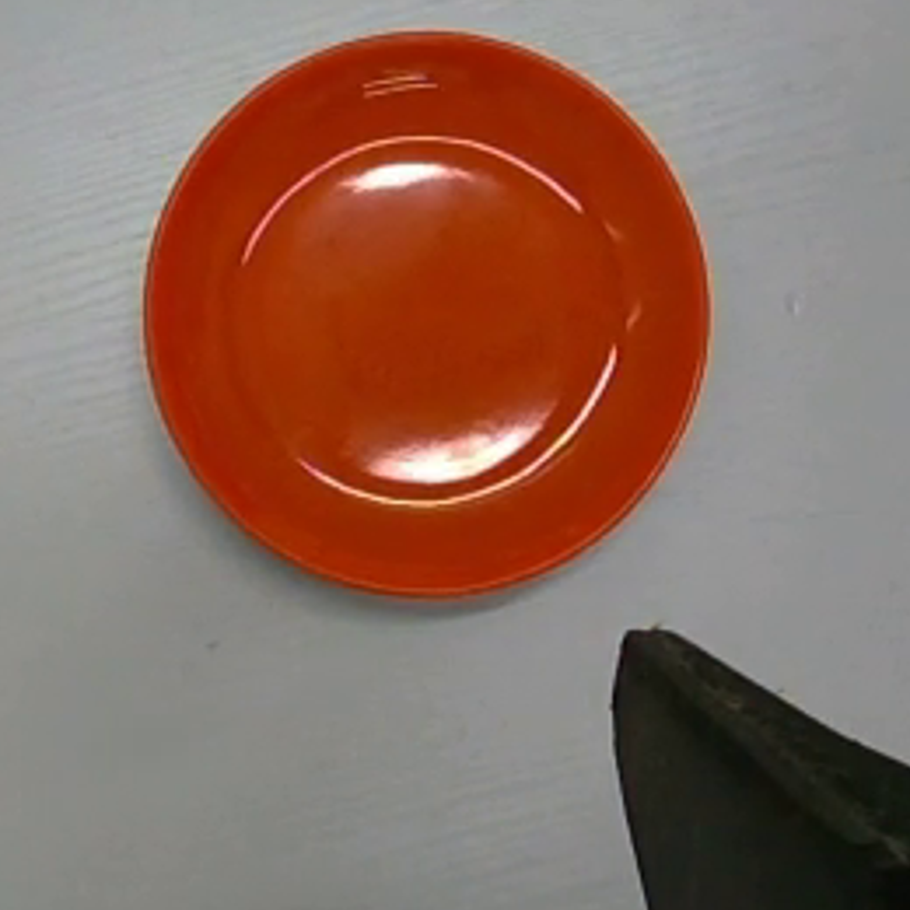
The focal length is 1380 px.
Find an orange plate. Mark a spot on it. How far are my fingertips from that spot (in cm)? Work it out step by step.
Where the fingertips would meet: pixel (225, 658), depth ~ 14.9 cm
Orange plate: pixel (428, 306), depth ~ 38.0 cm
Forward = object depth - fingertip depth = 38.0 - 14.9 = 23.1 cm
Right of the fingertips ~ 4.8 cm
Down from the fingertips ~ -7.1 cm
Distance = sqrt(forward**2 + right**2 + down**2) = sqrt(23.1**2 + 4.8**2 + (-7.1)**2) = 24.6 cm
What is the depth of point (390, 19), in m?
0.394
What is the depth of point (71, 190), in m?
0.395
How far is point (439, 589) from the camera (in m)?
0.369
